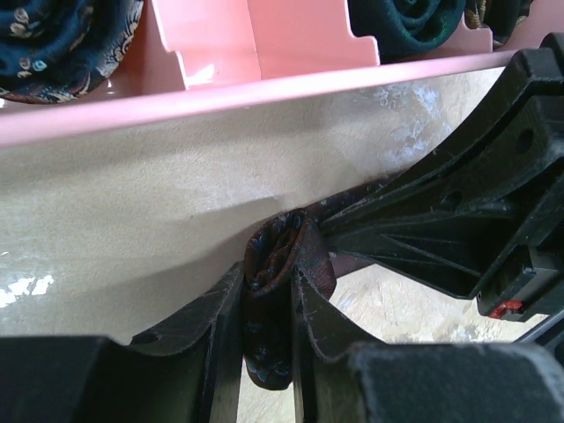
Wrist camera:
[request] Need to know if the surface at [194, 149] is further from the camera than the surface at [88, 144].
A. Yes B. No
[reply] A.
[request] From where this photo was taken, how far away is the surface at [352, 62]?
A. 3.2 centimeters B. 6.0 centimeters C. 11.0 centimeters
[reply] C.
[request] Find the real distance, not the image one, between the surface at [402, 410] and the surface at [88, 144].
A. 14.6 centimeters B. 29.3 centimeters
[reply] A.
[request] Estimate the real-world distance between the surface at [385, 152] and the surface at [7, 294].
A. 20.2 centimeters B. 9.9 centimeters
[reply] A.
[request] Tell me the distance from the viewpoint to the surface at [385, 152].
A. 8.5 centimeters B. 13.6 centimeters C. 21.6 centimeters D. 34.5 centimeters
[reply] C.
[request] I'd like the distance from the camera to the surface at [224, 173].
A. 16.6 centimeters B. 36.1 centimeters C. 24.5 centimeters
[reply] A.
[request] Quick check: how far is the surface at [194, 149] from the surface at [352, 62]?
A. 5.7 centimeters B. 11.6 centimeters C. 4.0 centimeters D. 8.1 centimeters
[reply] D.
